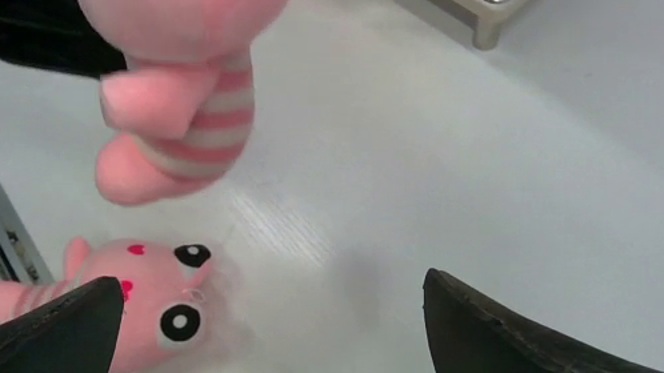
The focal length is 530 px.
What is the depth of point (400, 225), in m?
0.454
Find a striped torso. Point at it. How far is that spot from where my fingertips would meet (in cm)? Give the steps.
Where the fingertips would meet: at (270, 285), depth ≈ 14.9 cm
Striped torso: at (214, 140), depth ≈ 24.4 cm
Ahead = object depth - fingertip depth = 24.4 - 14.9 = 9.5 cm
Right of the fingertips ≈ -3.0 cm
Down from the fingertips ≈ -5.5 cm
Straight-line distance = sqrt(ahead^2 + right^2 + down^2) = sqrt(9.5^2 + (-3.0)^2 + (-5.5)^2) = 11.4 cm
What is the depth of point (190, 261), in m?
0.424
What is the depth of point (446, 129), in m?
0.483
